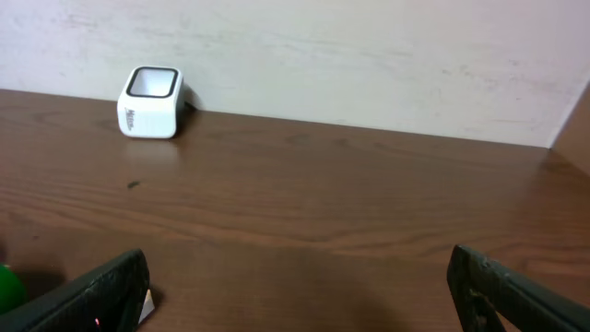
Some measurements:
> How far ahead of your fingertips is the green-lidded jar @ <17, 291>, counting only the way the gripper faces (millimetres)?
83
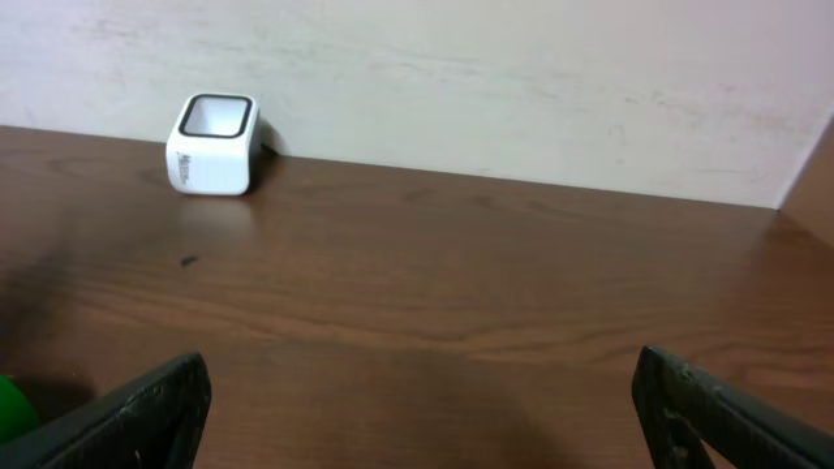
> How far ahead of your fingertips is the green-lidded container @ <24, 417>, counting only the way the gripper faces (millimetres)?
81
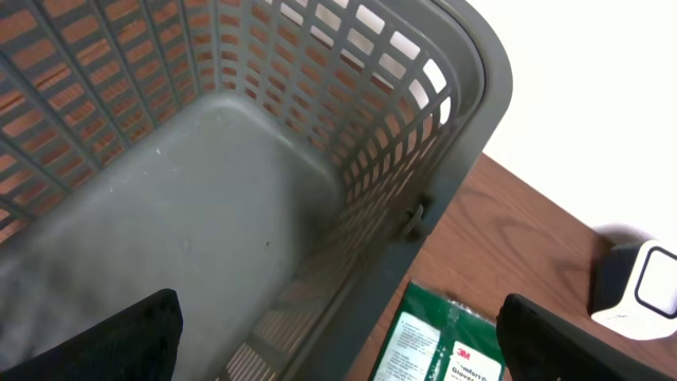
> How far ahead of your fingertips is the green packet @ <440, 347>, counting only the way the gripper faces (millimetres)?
209
